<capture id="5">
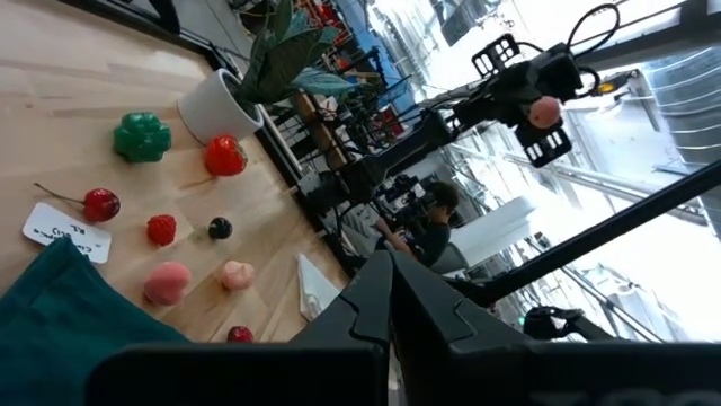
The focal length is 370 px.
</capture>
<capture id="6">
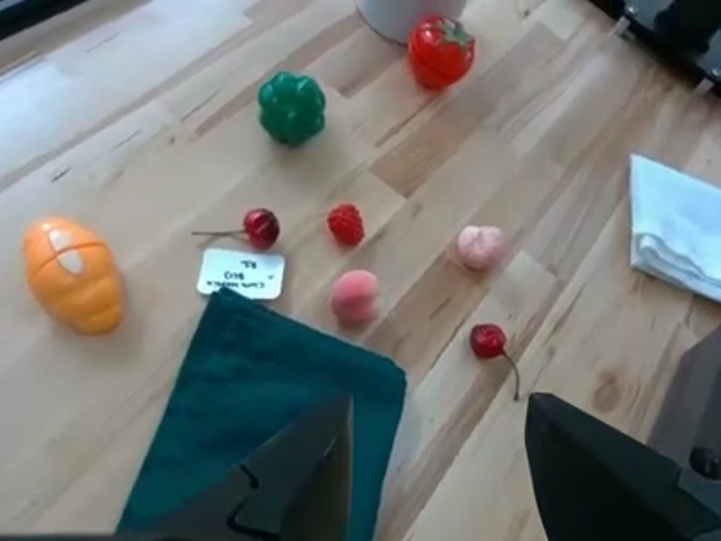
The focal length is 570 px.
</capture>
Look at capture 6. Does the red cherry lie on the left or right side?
right
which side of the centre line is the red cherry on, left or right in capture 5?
left
